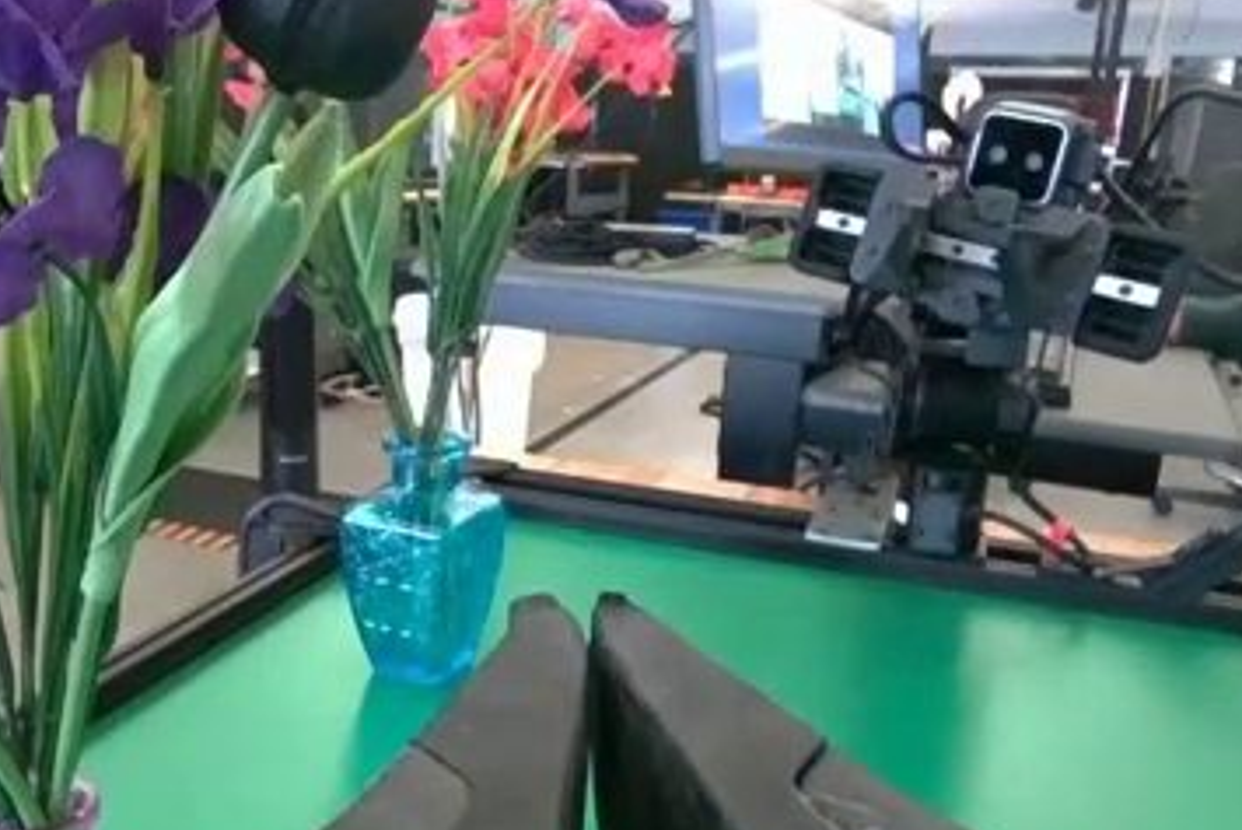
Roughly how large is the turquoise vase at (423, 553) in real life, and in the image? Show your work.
Physical size ~ 12.4 cm
Endpoints: (423, 446), (423, 684)
Size in pixels = 684 - 446 = 238 px
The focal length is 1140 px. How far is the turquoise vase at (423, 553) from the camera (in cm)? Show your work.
Depth = focal length * physical size / size in pixels = 1140 * 12.4 / 238 = 59.4 cm
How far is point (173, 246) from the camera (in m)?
0.20
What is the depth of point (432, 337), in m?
0.56
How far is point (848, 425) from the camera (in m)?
1.03
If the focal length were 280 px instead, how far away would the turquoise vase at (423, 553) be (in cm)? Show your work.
Depth = focal length * physical size / size in pixels = 280 * 12.4 / 238 = 14.6 cm
